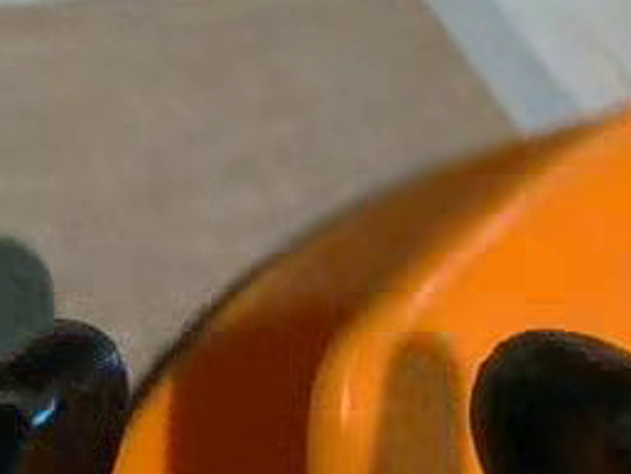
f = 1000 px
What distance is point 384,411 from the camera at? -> 11.5 centimeters
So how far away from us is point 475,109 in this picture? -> 24.9 centimeters
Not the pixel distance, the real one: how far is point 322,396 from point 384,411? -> 0.8 centimeters
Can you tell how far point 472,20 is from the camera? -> 27.4 centimeters
